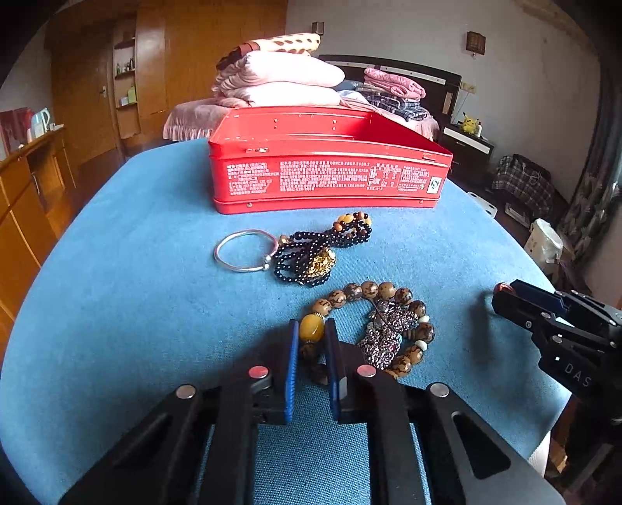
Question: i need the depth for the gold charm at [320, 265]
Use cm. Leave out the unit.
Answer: 15.4

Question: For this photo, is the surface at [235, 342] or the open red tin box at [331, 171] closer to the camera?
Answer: surface at [235, 342]

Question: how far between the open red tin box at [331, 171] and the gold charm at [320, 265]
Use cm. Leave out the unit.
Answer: 9.2

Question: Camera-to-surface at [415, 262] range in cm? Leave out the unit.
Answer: 17.6

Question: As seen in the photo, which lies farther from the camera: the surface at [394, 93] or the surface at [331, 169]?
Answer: surface at [394, 93]

